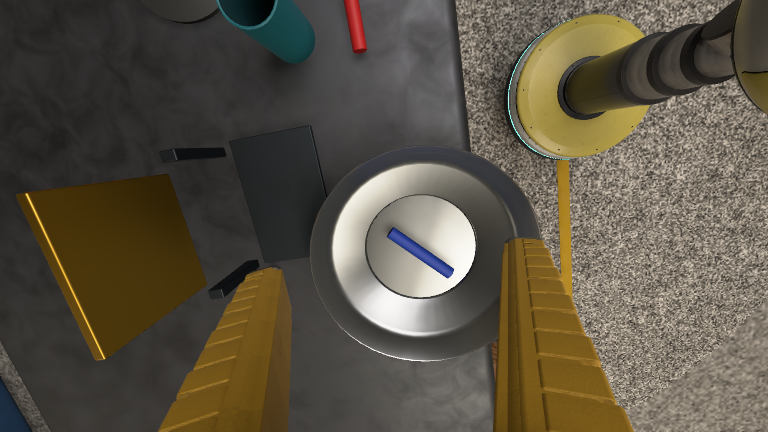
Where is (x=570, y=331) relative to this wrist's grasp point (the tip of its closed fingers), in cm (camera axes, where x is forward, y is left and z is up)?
(-8.8, -4.5, 0.2)

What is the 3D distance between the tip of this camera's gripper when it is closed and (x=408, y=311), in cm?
39.4

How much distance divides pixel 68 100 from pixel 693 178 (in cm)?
204.5

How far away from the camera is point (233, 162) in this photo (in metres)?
0.498

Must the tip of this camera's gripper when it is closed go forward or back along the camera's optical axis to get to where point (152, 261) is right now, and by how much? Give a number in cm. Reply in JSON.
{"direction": "forward", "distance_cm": 12.4}

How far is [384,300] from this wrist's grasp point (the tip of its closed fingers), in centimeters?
38.4

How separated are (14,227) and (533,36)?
5.347 feet

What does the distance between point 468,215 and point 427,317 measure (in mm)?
200

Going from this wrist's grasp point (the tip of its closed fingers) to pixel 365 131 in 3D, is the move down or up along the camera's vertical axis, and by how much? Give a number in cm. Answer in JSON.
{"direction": "up", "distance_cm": 17.2}

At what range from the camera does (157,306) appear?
28.7cm

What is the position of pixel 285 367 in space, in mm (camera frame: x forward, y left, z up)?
(110, 37, -57)

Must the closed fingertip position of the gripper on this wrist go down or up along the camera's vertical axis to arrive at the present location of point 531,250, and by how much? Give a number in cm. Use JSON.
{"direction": "up", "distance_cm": 1.8}

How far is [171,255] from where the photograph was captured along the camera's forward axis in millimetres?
312

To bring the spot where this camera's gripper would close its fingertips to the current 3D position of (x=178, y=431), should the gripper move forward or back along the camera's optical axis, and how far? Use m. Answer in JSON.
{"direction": "back", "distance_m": 0.101}

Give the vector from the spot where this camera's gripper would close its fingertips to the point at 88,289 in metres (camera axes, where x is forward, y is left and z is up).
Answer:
(0.065, 0.240, -0.025)

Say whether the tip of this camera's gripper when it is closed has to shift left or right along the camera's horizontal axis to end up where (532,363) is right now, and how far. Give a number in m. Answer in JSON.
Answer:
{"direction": "right", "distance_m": 0.031}

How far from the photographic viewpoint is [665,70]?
0.621 m

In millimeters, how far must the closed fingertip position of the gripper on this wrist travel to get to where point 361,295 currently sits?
374

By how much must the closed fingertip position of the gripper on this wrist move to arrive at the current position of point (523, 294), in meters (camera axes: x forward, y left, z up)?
(-0.066, -0.043, 0.007)

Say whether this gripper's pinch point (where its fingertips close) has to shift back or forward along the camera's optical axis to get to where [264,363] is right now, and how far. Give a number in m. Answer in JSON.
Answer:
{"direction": "back", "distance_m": 0.078}
